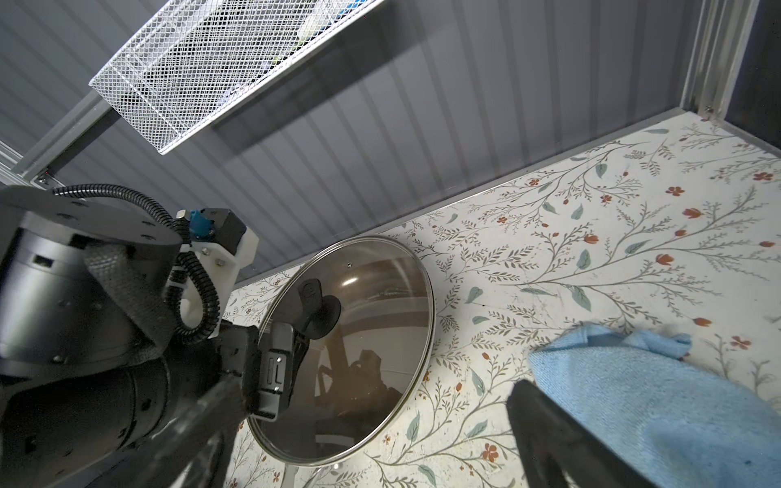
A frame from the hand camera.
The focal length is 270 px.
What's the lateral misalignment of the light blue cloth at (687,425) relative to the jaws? Right 22.6 centimeters
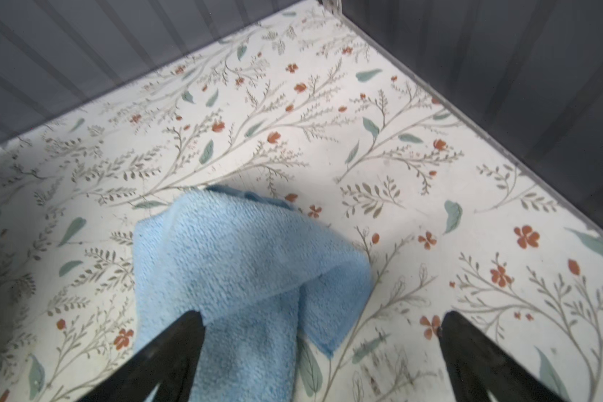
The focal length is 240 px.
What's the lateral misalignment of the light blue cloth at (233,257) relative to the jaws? Left 5.8 centimeters
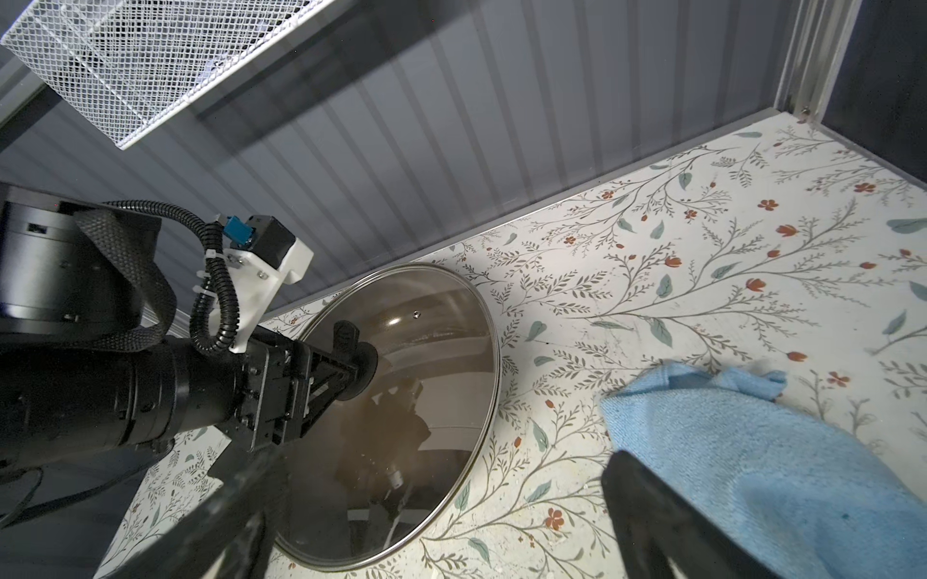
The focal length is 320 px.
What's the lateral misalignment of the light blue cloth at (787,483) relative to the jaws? Right 20.8 centimeters
